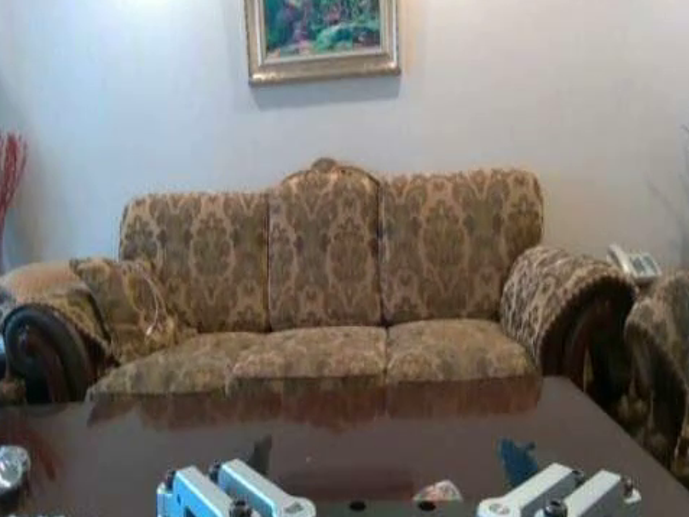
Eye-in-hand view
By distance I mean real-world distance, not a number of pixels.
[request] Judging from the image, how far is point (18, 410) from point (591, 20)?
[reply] The Euclidean distance from point (18, 410) to point (591, 20) measures 2.607 m.
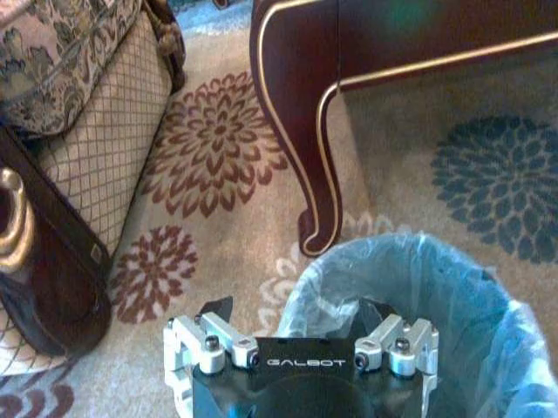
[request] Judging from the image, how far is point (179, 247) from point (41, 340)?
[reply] The Euclidean distance from point (179, 247) to point (41, 340) measures 0.290 m.
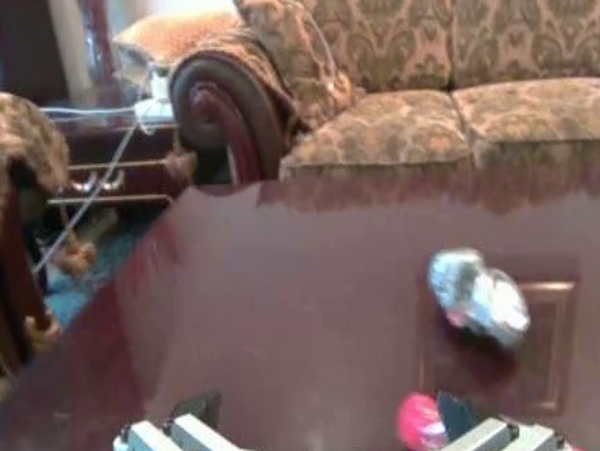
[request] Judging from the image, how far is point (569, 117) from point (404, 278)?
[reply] The Euclidean distance from point (569, 117) to point (404, 278) measures 0.857 m.
